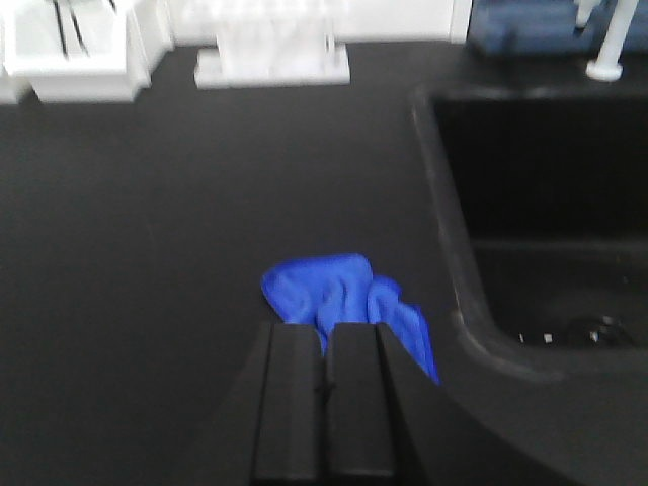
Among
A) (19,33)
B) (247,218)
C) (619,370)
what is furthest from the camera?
(19,33)

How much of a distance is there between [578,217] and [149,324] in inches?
27.04

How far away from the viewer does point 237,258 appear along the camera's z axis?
1.514 feet

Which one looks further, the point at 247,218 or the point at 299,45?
the point at 299,45

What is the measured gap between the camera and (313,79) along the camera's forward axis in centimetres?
73.0

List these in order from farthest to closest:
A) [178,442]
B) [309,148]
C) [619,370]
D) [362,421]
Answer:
[309,148] > [619,370] > [178,442] > [362,421]

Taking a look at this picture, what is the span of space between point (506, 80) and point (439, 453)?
2.377 feet

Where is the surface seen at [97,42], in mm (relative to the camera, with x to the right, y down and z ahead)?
(-319, -256, 723)

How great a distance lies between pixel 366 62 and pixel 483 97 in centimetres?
19.2

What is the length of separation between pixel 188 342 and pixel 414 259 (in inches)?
8.06

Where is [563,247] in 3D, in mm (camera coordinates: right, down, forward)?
(396, 41, 840)

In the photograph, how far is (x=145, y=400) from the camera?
1.173ft

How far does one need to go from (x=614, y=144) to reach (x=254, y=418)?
77.9cm

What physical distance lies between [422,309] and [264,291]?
0.130 metres

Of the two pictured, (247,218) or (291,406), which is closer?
(291,406)

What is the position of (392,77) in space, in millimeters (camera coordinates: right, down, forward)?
(100, -212, 736)

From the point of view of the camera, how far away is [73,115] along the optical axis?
2.210 ft

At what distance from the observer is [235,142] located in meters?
0.614

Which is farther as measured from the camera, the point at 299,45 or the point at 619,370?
the point at 299,45

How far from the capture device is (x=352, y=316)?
0.353 meters

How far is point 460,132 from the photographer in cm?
71.6

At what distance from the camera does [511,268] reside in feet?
2.696

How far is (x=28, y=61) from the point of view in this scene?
666 mm
